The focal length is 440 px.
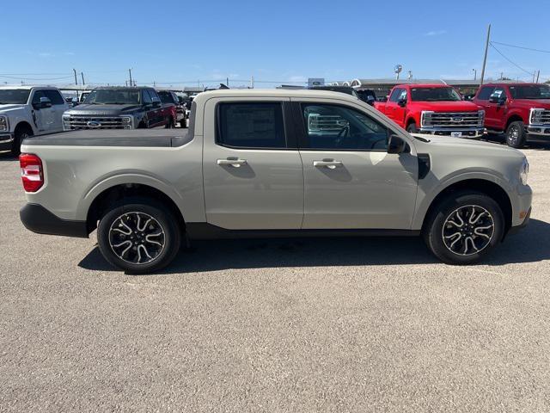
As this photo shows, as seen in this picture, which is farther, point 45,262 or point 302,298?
point 45,262

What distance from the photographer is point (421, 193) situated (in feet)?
14.3

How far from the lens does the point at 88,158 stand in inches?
162

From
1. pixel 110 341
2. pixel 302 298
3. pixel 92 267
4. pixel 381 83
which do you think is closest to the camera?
pixel 110 341

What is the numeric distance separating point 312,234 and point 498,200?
6.69 ft

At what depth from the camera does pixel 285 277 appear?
429 centimetres

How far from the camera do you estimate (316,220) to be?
4363mm

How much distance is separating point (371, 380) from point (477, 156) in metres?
2.73

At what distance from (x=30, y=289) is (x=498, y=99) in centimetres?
1511

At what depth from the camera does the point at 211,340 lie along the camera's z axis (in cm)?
321

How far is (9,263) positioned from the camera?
15.3ft

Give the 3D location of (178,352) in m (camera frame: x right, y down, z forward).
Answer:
(-0.68, 1.02, 3.06)

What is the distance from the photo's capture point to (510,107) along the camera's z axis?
1424 cm

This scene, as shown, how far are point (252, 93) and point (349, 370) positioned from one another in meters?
2.72

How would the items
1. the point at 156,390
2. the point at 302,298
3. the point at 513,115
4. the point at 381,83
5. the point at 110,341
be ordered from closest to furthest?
1. the point at 156,390
2. the point at 110,341
3. the point at 302,298
4. the point at 513,115
5. the point at 381,83

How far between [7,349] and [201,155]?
7.19 feet

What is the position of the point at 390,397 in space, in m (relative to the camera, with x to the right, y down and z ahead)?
(0.69, 1.14, 2.60)

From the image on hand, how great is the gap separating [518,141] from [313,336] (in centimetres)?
1320

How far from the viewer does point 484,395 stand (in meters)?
2.61

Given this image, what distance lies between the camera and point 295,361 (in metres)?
2.95

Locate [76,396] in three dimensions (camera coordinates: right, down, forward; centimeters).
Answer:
(-119, 113, 261)

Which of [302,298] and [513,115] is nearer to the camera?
[302,298]
